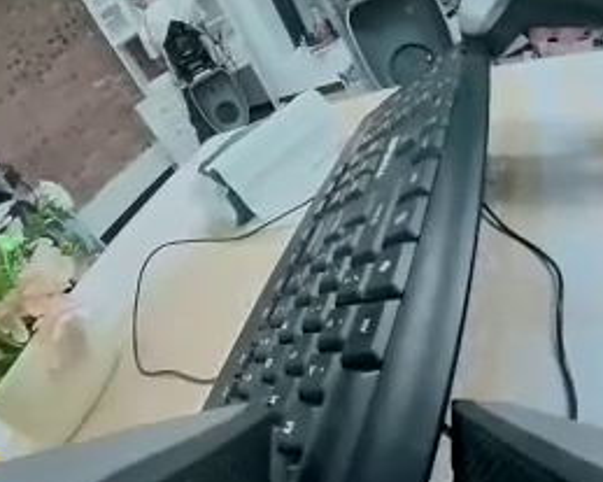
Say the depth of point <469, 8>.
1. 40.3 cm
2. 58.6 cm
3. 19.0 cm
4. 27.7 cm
3

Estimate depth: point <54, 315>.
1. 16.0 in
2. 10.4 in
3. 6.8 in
2

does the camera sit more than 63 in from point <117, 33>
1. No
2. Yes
2

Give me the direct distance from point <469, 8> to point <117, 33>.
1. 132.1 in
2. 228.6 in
1

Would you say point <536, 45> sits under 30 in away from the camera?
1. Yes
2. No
2

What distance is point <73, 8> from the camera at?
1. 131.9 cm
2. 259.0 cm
2

